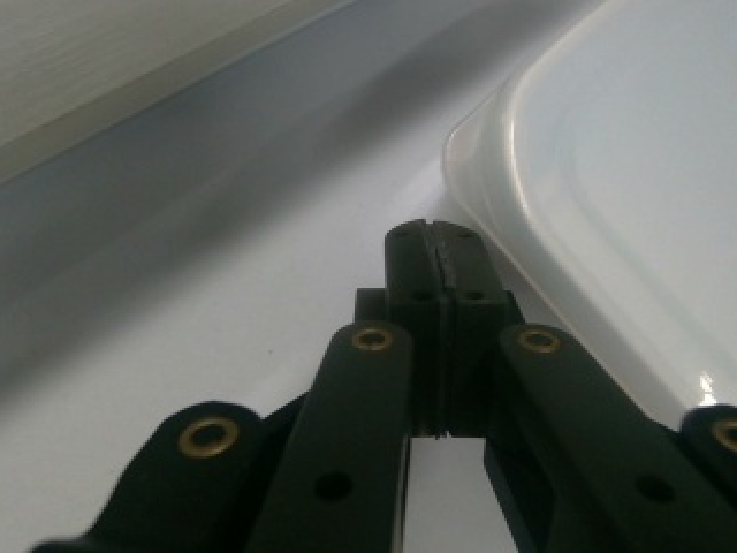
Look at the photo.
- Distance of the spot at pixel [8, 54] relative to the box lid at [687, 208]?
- roughly 0.208 m
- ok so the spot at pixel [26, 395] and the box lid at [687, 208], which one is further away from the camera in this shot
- the box lid at [687, 208]
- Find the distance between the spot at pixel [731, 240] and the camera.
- roughly 0.174 m
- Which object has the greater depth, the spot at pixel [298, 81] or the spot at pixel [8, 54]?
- the spot at pixel [298, 81]
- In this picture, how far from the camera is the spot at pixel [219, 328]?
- roughly 0.126 m
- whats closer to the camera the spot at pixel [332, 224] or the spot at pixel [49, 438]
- the spot at pixel [49, 438]
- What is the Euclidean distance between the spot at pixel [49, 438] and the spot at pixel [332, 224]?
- roughly 0.083 m
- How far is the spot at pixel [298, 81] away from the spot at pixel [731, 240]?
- roughly 0.161 m
